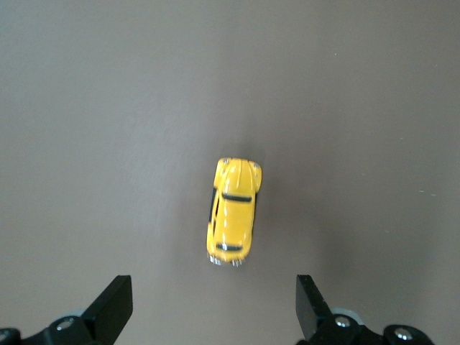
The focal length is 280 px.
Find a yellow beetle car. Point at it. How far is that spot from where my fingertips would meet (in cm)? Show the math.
Where the fingertips would meet: at (214, 280), depth ≈ 16.4 cm
Yellow beetle car: at (238, 176), depth ≈ 27.0 cm
Forward = object depth − fingertip depth = 27.0 − 16.4 = 10.6 cm
Right of the fingertips ≈ 1.7 cm
Down from the fingertips ≈ -6.1 cm
Straight-line distance = √(forward² + right² + down²) = √(10.6² + 1.7² + (-6.1)²) = 12.3 cm
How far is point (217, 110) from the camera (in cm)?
29.0
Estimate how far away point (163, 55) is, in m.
0.282
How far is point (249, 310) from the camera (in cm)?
30.5
